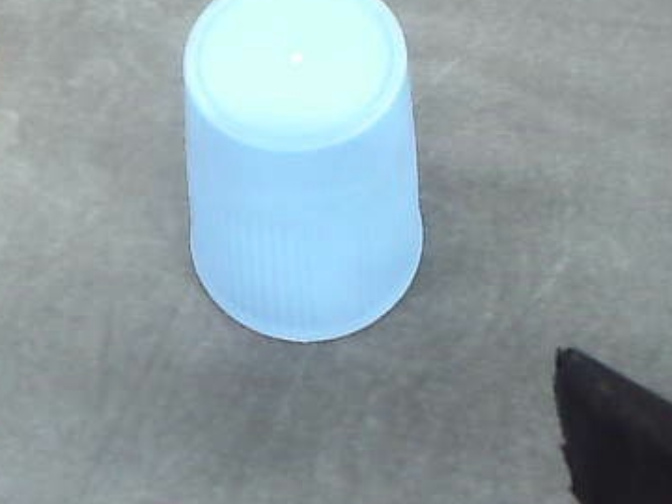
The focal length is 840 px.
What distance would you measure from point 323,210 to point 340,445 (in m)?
0.093

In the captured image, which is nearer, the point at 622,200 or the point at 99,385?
the point at 99,385

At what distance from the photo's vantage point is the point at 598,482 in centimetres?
10.8

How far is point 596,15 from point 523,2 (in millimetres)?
29

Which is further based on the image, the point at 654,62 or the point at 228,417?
the point at 654,62

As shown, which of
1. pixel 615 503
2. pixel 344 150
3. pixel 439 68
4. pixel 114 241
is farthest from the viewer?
pixel 439 68

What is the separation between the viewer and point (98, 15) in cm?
34.9

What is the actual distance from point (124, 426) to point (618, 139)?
208 millimetres

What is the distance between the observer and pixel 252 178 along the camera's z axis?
21.2 cm

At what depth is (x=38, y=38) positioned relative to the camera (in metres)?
0.344

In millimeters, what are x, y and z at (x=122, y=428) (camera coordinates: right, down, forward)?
(-71, 58, 281)

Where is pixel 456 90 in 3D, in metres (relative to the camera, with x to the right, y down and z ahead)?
(0.048, -0.064, 0.335)

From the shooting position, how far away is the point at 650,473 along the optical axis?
0.096m

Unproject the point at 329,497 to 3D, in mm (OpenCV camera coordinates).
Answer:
(-3, 77, 274)

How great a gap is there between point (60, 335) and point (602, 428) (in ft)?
0.744

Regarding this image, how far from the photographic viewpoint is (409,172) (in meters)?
0.250

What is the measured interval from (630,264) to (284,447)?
135 millimetres

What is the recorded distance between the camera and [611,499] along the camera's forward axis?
105mm

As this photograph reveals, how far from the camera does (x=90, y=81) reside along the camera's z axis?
0.336 metres

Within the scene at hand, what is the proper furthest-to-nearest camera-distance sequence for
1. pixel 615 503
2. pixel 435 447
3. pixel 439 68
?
pixel 439 68 → pixel 435 447 → pixel 615 503

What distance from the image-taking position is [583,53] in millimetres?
342

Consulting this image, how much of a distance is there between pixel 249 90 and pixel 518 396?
0.144 metres

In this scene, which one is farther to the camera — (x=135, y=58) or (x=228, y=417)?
(x=135, y=58)
